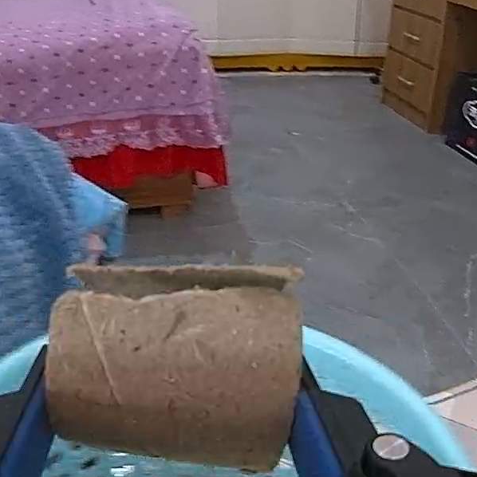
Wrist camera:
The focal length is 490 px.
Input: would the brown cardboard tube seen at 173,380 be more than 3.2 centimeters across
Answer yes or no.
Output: Yes
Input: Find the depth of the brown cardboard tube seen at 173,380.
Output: ~9.6 centimeters
